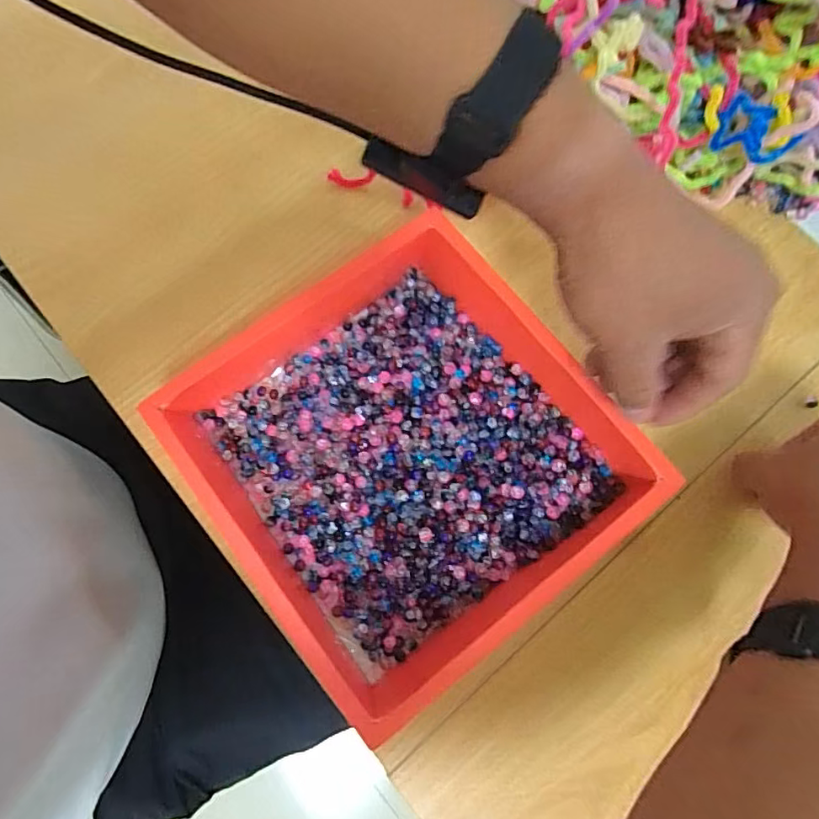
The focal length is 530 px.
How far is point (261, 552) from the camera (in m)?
0.320
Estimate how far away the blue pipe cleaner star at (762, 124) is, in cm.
39.7
